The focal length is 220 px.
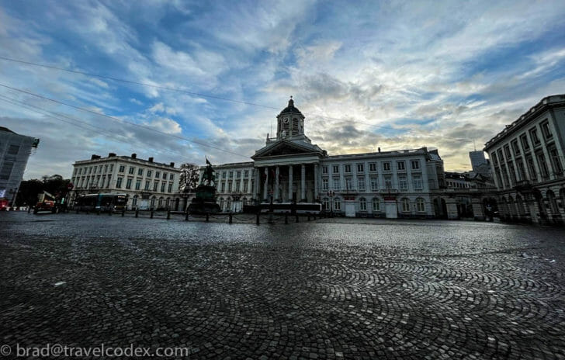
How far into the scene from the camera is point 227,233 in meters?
11.7

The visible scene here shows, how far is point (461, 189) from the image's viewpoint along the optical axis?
37.0m

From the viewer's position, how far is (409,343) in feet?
7.80

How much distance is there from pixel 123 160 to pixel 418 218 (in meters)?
69.3

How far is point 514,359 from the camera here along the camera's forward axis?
2158mm

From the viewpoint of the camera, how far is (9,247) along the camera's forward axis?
6805 mm

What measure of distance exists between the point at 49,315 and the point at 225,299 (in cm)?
219

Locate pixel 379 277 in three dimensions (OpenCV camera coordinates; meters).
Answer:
(2.12, 2.13, 4.71)

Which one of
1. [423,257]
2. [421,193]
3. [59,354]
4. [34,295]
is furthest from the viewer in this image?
[421,193]

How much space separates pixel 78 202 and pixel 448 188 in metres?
68.6

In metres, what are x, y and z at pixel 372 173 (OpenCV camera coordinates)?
(18.27, -1.33, 43.47)

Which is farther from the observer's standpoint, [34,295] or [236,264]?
[236,264]

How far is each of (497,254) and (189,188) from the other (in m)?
68.2

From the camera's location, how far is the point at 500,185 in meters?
33.7

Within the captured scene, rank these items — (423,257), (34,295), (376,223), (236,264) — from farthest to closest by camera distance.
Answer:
(376,223) > (423,257) > (236,264) > (34,295)

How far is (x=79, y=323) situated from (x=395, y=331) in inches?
150

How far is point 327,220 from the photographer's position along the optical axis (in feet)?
92.0

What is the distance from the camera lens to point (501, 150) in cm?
3234

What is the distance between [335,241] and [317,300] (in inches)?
262

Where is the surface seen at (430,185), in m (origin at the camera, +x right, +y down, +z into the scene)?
(28.58, 0.98, 41.59)

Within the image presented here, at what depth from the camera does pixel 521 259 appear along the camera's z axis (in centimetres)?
673

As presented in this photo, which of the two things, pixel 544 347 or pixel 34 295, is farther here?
pixel 34 295

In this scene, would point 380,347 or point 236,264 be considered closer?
point 380,347
